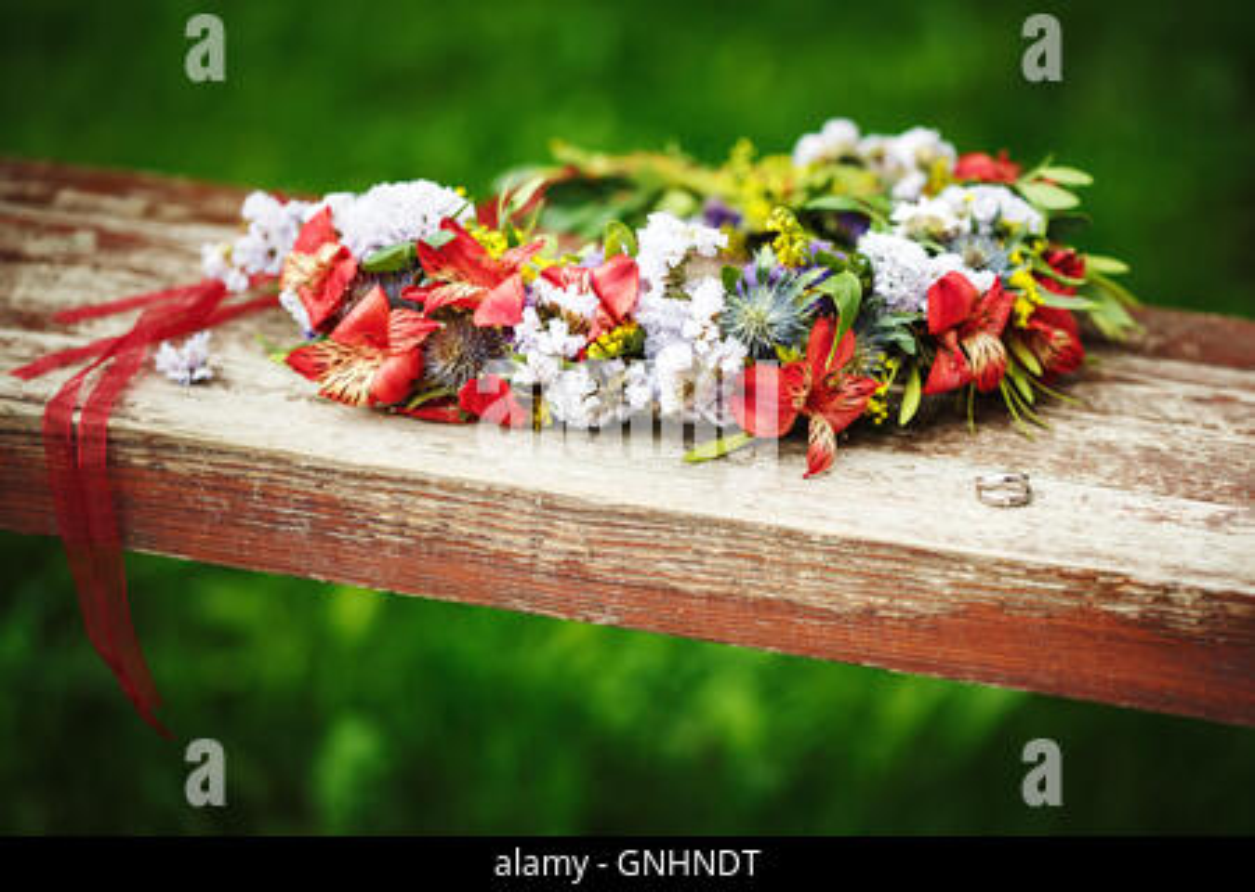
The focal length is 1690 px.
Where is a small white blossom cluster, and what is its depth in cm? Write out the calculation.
Location: (667, 338)
Edges: (514, 383), (723, 302)
Size in the image = sqrt((723 - 514)^2 + (383 - 302)^2) = 224 px
Physical size ≈ 8.4 cm
Distance = focal length * physical size / size in the image = 1690 * 8.4 / 224 = 63.4 cm
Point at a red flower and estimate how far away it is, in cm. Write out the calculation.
Location: (807, 397)
Edges: (748, 430), (852, 355)
Size in the image = sqrt((852 - 748)^2 + (430 - 355)^2) = 128 px
Physical size ≈ 4.8 cm
Distance = focal length * physical size / size in the image = 1690 * 4.8 / 128 = 63.4 cm
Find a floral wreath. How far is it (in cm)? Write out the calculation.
Location: (634, 305)
Edges: (15, 372), (1119, 263)
Size in the image = sqrt((1119 - 15)^2 + (372 - 263)^2) = 1109 px
Physical size ≈ 43.0 cm
Distance = focal length * physical size / size in the image = 1690 * 43.0 / 1109 = 65.5 cm
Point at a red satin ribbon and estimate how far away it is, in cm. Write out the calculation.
Location: (93, 469)
Edges: (132, 296), (138, 709)
Size in the image = sqrt((138 - 132)^2 + (709 - 296)^2) = 413 px
Physical size ≈ 16.0 cm
Distance = focal length * physical size / size in the image = 1690 * 16.0 / 413 = 65.5 cm
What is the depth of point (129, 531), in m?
0.649
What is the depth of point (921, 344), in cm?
66.2
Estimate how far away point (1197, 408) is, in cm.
69.5
